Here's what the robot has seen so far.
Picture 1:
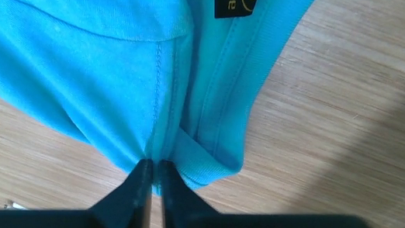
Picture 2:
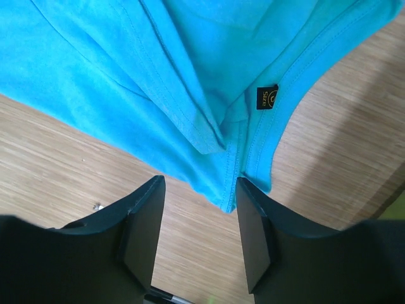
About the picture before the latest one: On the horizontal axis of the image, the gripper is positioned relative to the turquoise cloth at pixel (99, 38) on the right.
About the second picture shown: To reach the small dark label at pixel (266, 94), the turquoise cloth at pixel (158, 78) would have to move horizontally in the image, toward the right.
